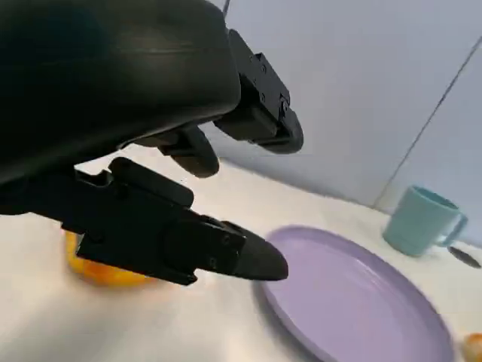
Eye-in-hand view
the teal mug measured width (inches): 4
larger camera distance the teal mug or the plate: teal mug
